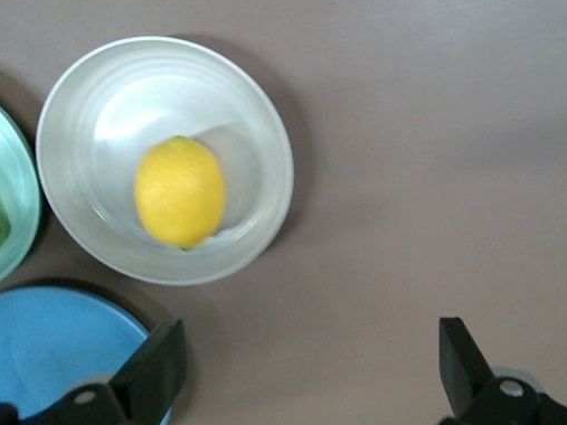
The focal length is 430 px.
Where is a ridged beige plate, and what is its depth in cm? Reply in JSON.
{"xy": [115, 86], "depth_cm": 32.4}
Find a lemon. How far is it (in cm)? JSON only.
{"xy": [180, 190], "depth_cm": 29.0}
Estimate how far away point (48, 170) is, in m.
0.324
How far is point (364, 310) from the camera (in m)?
0.383
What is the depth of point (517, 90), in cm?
33.5
